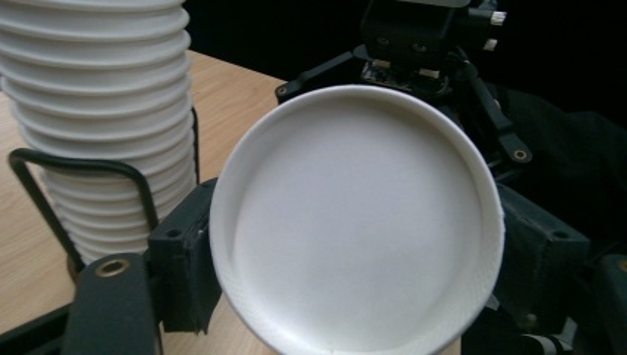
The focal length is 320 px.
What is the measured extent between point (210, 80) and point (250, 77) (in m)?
0.07

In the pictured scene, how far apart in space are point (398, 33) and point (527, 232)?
4.20 inches

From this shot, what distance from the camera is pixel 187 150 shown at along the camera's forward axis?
0.20 meters

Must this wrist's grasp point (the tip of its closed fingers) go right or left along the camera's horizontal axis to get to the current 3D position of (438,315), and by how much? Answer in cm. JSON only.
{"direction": "right", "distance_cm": 1.8}

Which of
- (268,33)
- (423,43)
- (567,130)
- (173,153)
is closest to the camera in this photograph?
(423,43)

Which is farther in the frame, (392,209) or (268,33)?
(268,33)

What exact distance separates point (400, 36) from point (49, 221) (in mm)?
231

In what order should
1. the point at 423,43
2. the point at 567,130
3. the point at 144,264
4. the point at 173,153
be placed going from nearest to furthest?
the point at 144,264 → the point at 423,43 → the point at 173,153 → the point at 567,130

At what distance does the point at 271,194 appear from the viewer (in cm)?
7.6

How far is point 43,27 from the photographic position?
130 mm

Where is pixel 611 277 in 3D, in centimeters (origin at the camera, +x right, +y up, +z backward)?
(5.3, -1.8, -5.6)

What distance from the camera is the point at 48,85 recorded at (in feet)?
0.46

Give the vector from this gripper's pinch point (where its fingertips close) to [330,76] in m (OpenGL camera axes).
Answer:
(0.000, 0.067, -0.075)

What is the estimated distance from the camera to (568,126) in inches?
10.68

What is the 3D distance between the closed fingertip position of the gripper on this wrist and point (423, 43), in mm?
85

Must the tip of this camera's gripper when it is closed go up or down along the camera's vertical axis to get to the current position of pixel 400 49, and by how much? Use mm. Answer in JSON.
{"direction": "up", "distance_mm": 70}

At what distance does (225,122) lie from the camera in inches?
17.68

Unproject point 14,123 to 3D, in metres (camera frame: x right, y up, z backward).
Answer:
(-0.348, 0.063, -0.370)

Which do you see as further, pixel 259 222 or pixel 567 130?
pixel 567 130

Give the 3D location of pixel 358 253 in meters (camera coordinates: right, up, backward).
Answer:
(0.010, -0.018, -0.075)

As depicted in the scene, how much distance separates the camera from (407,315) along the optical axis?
2.84 inches

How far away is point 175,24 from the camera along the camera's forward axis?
0.518ft

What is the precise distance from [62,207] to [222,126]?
26.5 cm

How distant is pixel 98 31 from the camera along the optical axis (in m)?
0.14

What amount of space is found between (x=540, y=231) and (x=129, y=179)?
0.606 feet

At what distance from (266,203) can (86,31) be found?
0.401 ft
